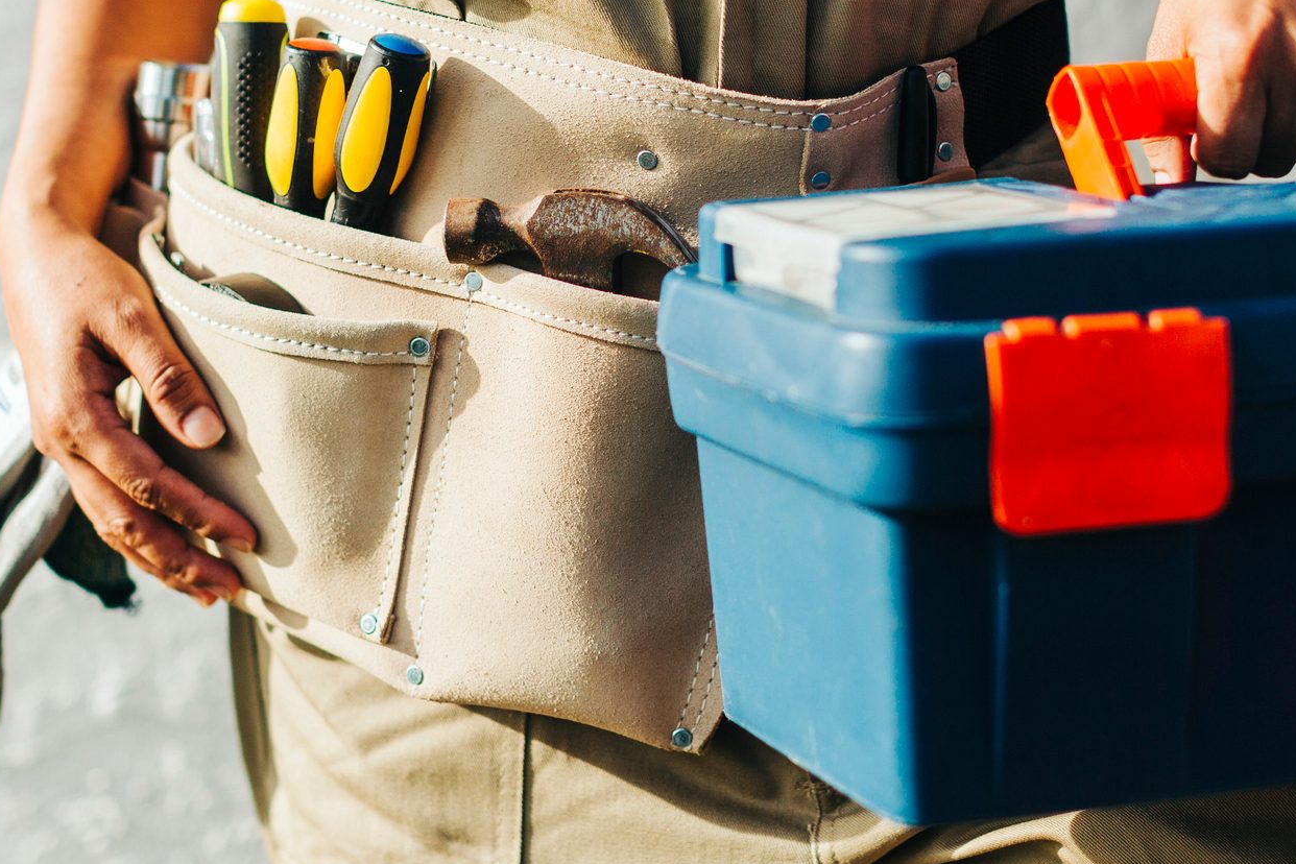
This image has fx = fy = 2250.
(1) how long is the thing, the suede tool pouch
In centimetres, please.
Solution: approximately 26.5 centimetres
(2) Based on this photo, what's the distance between the suede tool pouch at x=444, y=463 and the yellow handled screwdriver at x=244, y=88? In centimetres, please.
Solution: approximately 16.1 centimetres
